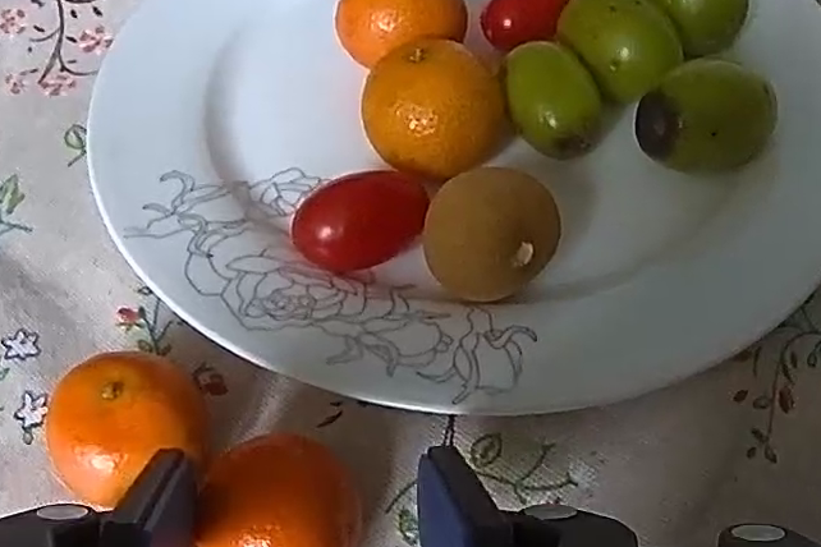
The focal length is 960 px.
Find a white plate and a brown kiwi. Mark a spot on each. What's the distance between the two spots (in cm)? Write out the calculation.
White plate: at (223, 95), depth ~ 25.6 cm
Brown kiwi: at (492, 221), depth ~ 19.2 cm
Offset in the image plane ~ 7.1 cm
Depth offset = 25.6 - 19.2 = 6.4 cm
Straight-line distance = sqrt(offset in the image plane**2 + depth offset**2) = sqrt(7.1**2 + 6.4**2) = 9.6 cm
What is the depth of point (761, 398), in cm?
18.4
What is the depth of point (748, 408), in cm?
18.3
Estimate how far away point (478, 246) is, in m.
0.192
